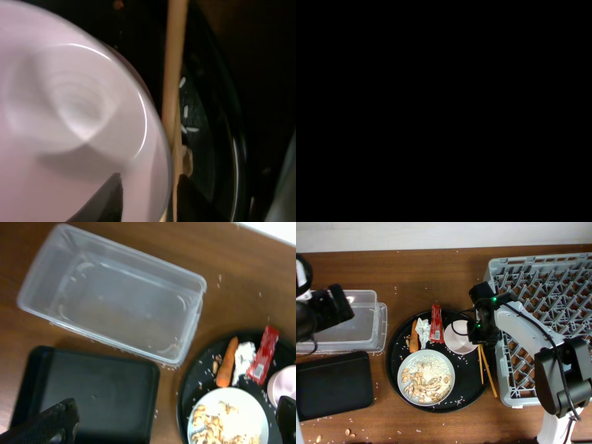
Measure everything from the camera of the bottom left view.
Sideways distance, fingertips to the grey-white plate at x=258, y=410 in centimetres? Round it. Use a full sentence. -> The left/right gap between the gripper fingers and the grey-white plate at x=258, y=410 measures 18 cm right.
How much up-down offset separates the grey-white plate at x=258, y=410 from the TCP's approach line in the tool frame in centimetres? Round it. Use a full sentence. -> In tool coordinates, the vertical delta from the gripper's pointing axis to the grey-white plate at x=258, y=410 is 29 cm down.
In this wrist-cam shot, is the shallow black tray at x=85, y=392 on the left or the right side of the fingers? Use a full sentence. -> In the photo, the shallow black tray at x=85, y=392 is found to the left of the gripper.
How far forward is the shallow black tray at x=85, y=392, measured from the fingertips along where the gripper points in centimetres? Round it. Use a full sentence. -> The shallow black tray at x=85, y=392 lies ahead of the gripper tips, along the gripper axis, by 27 cm.
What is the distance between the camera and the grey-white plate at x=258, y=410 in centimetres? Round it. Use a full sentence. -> From the viewpoint of this photo, the grey-white plate at x=258, y=410 is 47 cm away.
